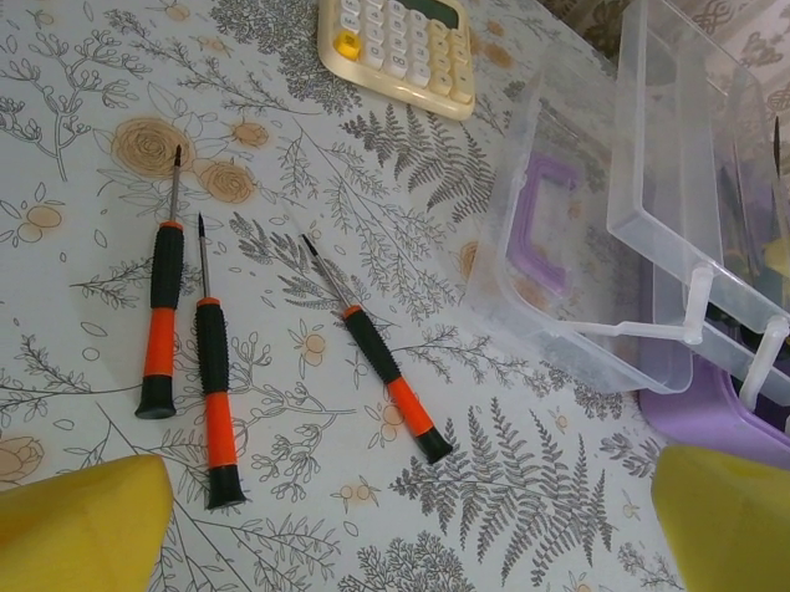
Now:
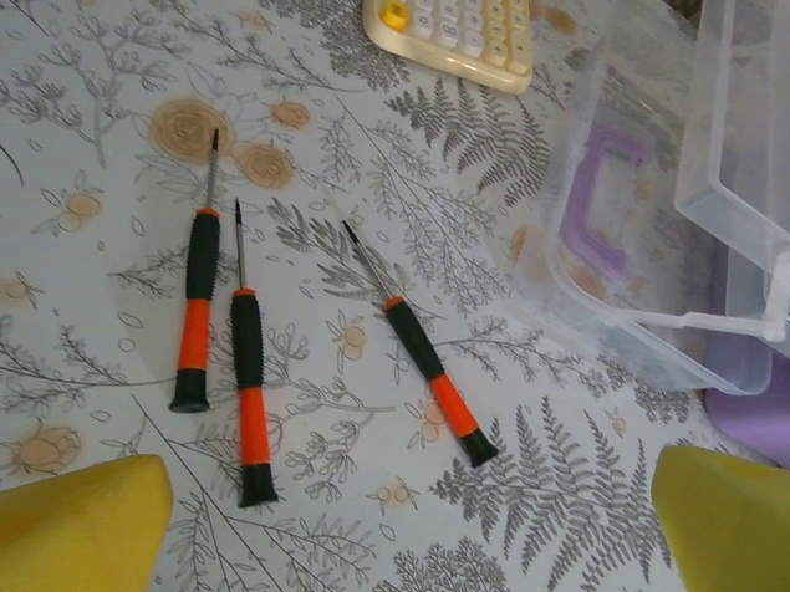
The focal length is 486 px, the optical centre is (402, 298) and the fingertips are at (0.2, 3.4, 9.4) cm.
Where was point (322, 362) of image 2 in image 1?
[285, 368]
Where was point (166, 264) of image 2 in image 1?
[130, 275]
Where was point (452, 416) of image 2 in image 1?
[409, 416]
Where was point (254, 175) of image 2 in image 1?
[215, 191]
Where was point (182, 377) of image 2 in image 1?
[148, 384]
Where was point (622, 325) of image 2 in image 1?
[565, 335]
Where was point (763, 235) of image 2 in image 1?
[680, 253]
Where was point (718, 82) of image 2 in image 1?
[637, 117]
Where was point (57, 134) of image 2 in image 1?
[17, 148]
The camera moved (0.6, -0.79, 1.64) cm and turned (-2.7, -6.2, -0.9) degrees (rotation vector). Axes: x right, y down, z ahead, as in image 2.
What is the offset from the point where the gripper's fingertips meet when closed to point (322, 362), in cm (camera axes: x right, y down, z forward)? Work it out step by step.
Same point in image 1: (285, 368)
Lens distortion: small
Corrected for the turn = (285, 368) rotated by (2.7, 6.2, 0.9) degrees = (339, 342)
Shift in y = 342 − 362 = -20 px
Pixels from centre = 342 − 298 = 44 px
Depth = (focal length × move down − pixels from centre × move ahead) ÷ shift = (486 × (-0.79) − 44 × 1.64) ÷ (-20) = (-383.94 − 72.16) ÷ (-20) = -456.1 ÷ (-20) = 22.8 cm
Right of the camera = (x − centre x) × depth ÷ focal length = (322 − 402) × 22.8 ÷ 486 = -3.8 cm
Down from the camera = (y − centre y) × depth ÷ focal length = (362 − 298) × 22.8 ÷ 486 = 3.0 cm
Offset = (right, down, depth) − fingertips = (-3.8, 3.0, 22.8) − (0.2, 3.4, 9.4) = (-4.0, -0.4, 13.4) cm
If I closed now, would that point be between the fingertips? no
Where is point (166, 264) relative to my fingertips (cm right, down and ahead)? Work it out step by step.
Same point in image 1: (130, 275)
Lens distortion: small
Corrected for the turn = (130, 275) rotated by (2.7, 6.2, 0.9) degrees = (195, 250)
Shift in x = 195 − 166 = 29 px
Pixels from centre = 195 − 402 = -207 px
Depth = (focal length × move right − pixels from centre × move ahead) ÷ shift = (486 × 0.6 − (-207) × 1.64) ÷ 29 = (291.6 − (-339.48)) ÷ 29 = 631.08 ÷ 29 = 21.8 cm
Right of the camera = (x − centre x) × depth ÷ focal length = (166 − 402) × 21.8 ÷ 486 = -10.6 cm
Down from the camera = (y − centre y) × depth ÷ focal length = (264 − 298) × 21.8 ÷ 486 = -1.5 cm
Offset = (right, down, depth) − fingertips = (-10.6, -1.5, 21.8) − (0.2, 3.4, 9.4) = (-10.8, -4.9, 12.4) cm
If I closed now, would that point be between the fingertips? no
